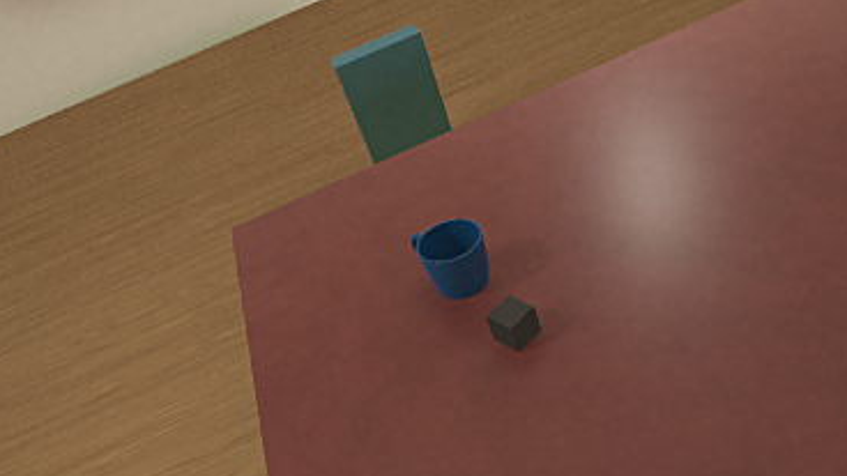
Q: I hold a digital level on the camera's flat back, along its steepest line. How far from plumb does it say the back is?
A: About 34 degrees.
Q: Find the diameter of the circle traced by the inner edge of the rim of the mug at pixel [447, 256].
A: About 8.3 cm.
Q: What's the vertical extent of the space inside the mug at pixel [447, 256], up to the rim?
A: About 6.5 cm.
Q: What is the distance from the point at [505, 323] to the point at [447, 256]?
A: About 19.0 cm.
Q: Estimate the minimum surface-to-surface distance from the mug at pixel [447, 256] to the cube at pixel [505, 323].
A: About 7.1 cm.
